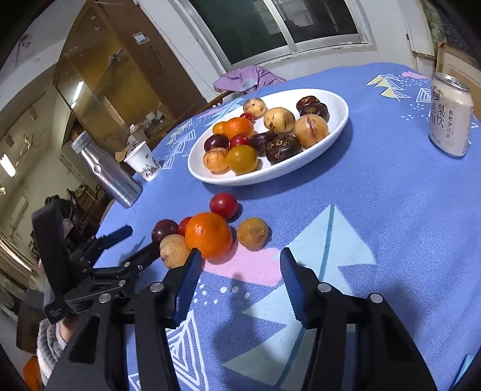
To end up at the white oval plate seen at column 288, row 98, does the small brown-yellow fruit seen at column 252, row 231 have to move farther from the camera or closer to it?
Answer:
Farther.
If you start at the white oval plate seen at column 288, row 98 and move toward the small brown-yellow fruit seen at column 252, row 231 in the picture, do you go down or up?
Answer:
Down.
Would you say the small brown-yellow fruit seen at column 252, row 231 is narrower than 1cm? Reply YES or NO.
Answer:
NO.
